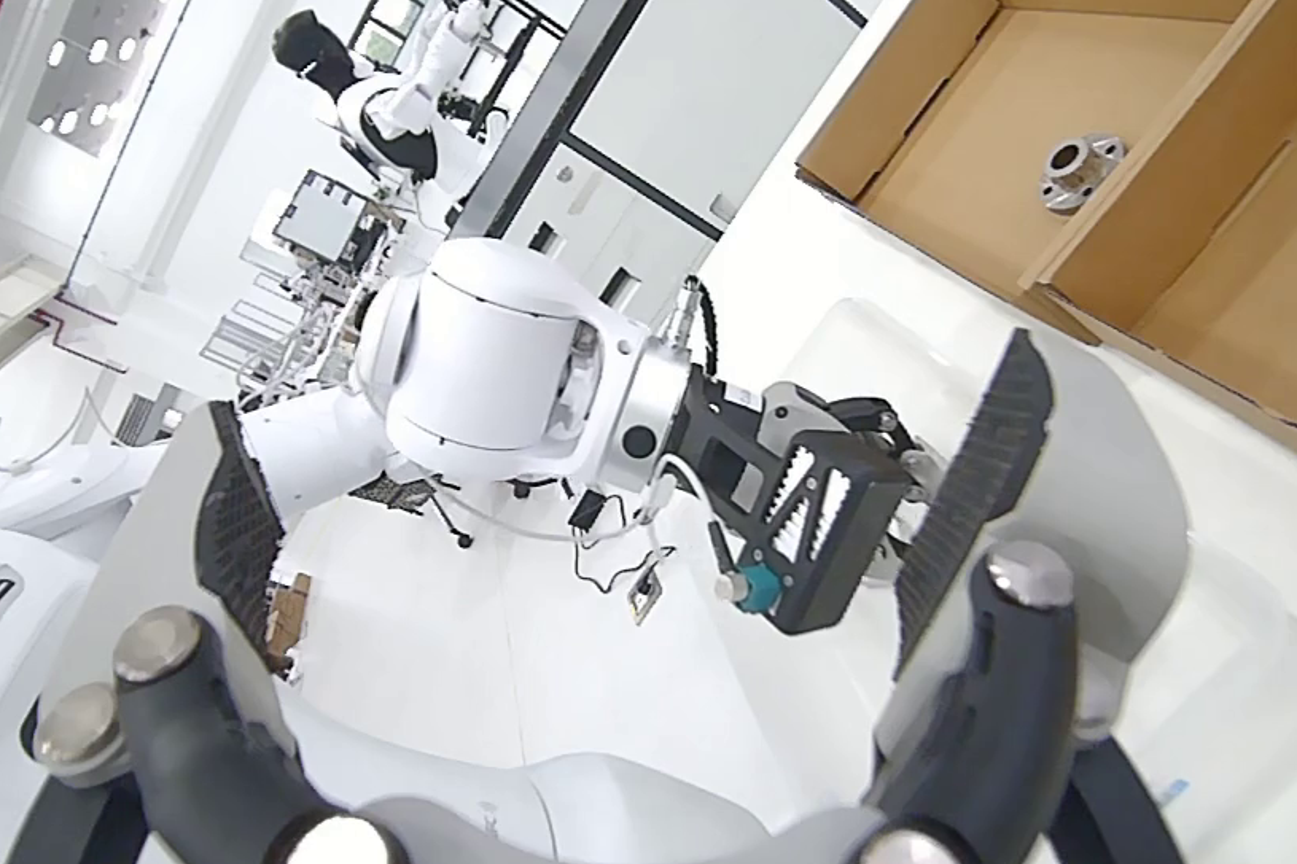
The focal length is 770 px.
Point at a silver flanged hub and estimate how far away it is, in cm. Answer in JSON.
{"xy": [1073, 172], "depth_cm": 45.7}
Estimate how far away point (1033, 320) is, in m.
0.456
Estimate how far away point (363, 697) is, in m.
3.444
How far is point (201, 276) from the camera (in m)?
5.303
